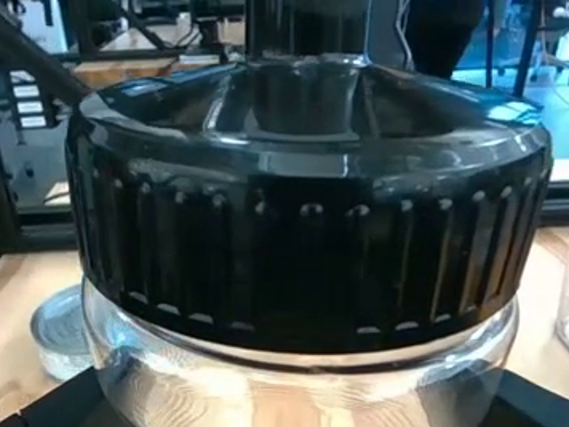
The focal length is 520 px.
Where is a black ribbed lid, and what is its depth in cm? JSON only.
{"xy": [306, 192], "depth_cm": 4.8}
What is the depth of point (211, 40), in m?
1.470
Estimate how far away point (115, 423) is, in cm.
8.4
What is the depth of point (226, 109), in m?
0.063
